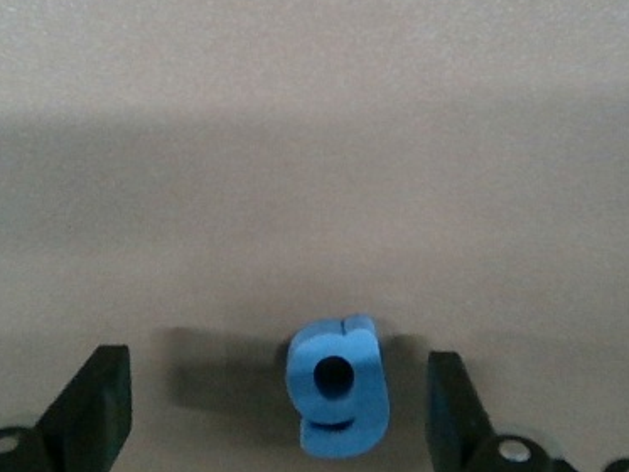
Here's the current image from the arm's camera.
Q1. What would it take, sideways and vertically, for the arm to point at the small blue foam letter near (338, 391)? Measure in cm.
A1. Right: 1.5 cm / up: 0.2 cm.

